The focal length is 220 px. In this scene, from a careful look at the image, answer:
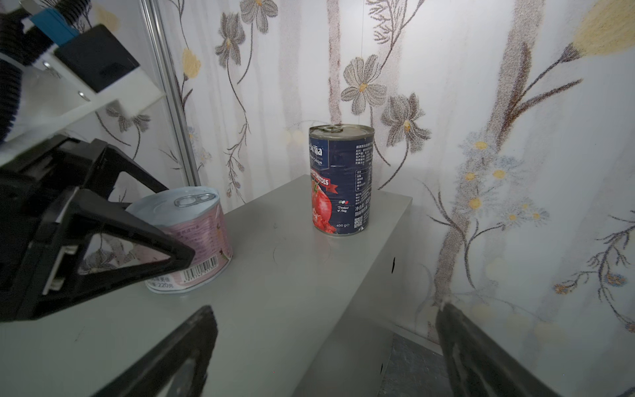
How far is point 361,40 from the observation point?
1.364ft

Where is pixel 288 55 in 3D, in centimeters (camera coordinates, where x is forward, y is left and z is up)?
(49.4, 8.3, 27.8)

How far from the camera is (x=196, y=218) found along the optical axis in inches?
7.21

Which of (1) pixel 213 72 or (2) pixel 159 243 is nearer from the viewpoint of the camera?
(2) pixel 159 243

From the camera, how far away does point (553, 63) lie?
30.7cm

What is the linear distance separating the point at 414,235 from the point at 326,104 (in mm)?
328

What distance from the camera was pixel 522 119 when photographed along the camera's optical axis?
34.2 cm

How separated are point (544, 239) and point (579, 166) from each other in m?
0.120

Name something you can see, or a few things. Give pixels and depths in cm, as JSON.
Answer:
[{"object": "pink can", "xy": [206, 237], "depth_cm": 19.2}]

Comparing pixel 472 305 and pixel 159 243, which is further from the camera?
pixel 472 305

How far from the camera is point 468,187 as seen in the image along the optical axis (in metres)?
0.408

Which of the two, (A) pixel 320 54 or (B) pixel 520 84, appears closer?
(B) pixel 520 84

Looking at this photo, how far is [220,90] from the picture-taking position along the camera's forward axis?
2.032 ft

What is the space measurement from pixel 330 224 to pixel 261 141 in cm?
43.0

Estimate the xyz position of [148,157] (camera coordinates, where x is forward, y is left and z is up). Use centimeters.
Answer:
(68.1, 54.2, 9.4)

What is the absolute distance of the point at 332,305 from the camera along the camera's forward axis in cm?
17.7

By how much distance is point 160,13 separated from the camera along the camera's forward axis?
2.037ft

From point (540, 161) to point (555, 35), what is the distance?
0.534ft
